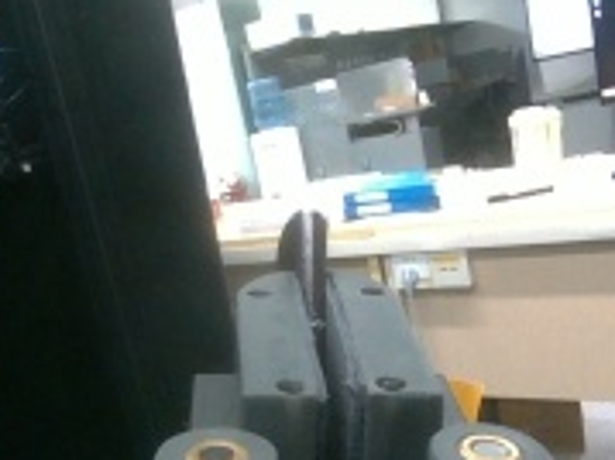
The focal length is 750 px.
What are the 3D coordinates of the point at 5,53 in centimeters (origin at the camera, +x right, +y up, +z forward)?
(-57.2, 33.4, 138.7)

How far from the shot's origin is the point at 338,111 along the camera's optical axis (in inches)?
204.20

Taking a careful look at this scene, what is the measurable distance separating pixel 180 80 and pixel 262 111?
3.80m

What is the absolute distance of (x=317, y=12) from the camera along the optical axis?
5.16 metres

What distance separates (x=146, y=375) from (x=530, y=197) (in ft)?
2.95

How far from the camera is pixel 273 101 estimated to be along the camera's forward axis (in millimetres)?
5192

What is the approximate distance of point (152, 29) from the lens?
141.5 cm

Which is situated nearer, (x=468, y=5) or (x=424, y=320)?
(x=424, y=320)

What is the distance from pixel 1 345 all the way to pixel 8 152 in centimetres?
37.2

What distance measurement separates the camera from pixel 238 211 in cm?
215.8

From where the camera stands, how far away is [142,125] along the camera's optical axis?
1457 millimetres

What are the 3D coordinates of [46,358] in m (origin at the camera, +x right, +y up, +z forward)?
(-0.541, -0.266, 1.490)

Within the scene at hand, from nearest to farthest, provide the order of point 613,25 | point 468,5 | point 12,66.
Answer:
point 12,66, point 613,25, point 468,5

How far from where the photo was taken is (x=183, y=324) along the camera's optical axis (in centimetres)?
154.2

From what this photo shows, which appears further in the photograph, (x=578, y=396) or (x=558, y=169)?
(x=558, y=169)

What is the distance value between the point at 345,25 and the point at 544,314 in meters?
3.89

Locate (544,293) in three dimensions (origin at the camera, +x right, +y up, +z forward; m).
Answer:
(0.469, -0.129, 1.537)

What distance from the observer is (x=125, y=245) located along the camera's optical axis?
151.4 cm

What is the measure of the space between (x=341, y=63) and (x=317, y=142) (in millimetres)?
548

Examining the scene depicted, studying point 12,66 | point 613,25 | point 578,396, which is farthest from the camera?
point 613,25

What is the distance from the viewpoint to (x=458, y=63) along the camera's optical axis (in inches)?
190.12

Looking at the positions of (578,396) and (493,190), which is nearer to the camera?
(578,396)

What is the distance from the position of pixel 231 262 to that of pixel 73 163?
1.807ft
